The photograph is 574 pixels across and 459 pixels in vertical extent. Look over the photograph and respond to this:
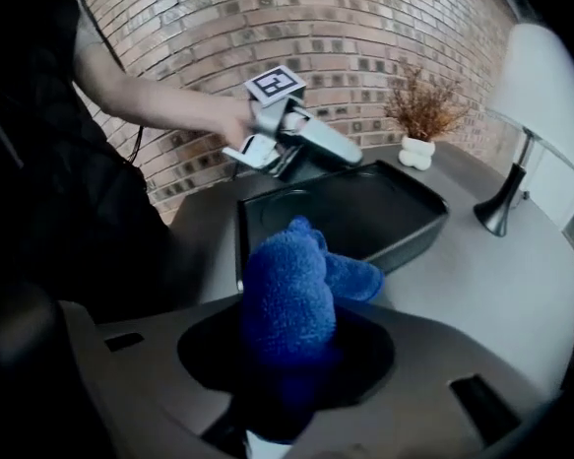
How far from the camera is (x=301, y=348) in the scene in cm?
5.6

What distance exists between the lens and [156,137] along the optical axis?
1.238 ft

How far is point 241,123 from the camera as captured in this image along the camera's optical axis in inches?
7.11

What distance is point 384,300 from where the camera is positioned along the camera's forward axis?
0.503ft

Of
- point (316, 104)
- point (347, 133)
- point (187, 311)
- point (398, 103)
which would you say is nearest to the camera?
point (187, 311)

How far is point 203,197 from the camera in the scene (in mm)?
402

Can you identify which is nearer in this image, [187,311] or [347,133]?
[187,311]

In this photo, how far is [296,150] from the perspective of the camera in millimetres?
210

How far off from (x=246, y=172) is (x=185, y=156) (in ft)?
0.824

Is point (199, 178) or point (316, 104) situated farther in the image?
point (199, 178)

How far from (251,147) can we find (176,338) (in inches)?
8.08

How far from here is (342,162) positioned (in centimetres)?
16.2

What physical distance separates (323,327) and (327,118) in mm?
618

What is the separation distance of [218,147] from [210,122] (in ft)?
1.126

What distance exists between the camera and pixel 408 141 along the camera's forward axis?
11.34 inches

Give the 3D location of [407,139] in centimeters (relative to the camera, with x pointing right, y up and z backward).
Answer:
(32.1, 23.3, -28.9)

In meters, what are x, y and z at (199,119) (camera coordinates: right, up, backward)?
(-0.138, 0.171, -0.177)
